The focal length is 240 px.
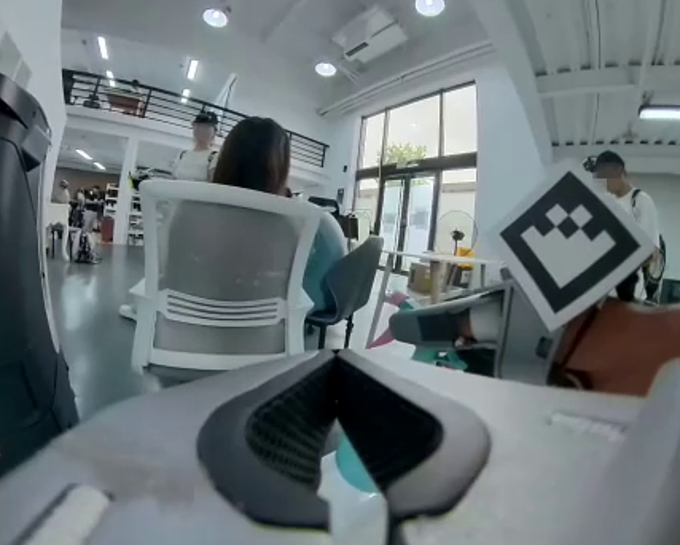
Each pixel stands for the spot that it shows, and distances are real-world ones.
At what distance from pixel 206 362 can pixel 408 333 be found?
1.972ft

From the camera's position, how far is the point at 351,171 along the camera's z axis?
17.886 ft

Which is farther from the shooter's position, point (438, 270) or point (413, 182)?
point (413, 182)

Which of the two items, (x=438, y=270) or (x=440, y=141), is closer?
(x=438, y=270)

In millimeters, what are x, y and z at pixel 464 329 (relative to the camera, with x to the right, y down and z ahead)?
(84, 40, 157)

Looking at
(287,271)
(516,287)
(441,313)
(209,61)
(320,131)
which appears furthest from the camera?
(320,131)

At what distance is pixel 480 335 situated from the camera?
149 millimetres

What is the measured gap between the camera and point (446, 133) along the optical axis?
3931 mm

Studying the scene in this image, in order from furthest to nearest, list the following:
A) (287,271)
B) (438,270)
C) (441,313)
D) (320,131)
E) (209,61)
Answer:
1. (320,131)
2. (209,61)
3. (438,270)
4. (287,271)
5. (441,313)

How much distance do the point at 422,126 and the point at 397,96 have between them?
967mm

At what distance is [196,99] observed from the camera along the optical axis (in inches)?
152.52

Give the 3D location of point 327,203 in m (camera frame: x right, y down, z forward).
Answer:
(-0.121, -0.668, 2.248)

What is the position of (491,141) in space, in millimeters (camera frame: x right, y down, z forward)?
(2579, -2076, 3261)

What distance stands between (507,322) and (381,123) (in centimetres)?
608.6

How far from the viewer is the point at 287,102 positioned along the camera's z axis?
16.042 feet

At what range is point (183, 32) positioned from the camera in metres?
2.783

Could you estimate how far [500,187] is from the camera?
10.846 ft

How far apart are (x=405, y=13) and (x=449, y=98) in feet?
6.109

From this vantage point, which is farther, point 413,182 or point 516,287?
point 413,182

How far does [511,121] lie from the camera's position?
9.681ft

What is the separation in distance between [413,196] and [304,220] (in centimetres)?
463.2

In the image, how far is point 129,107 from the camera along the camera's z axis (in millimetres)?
3175

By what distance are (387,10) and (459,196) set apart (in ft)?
12.264
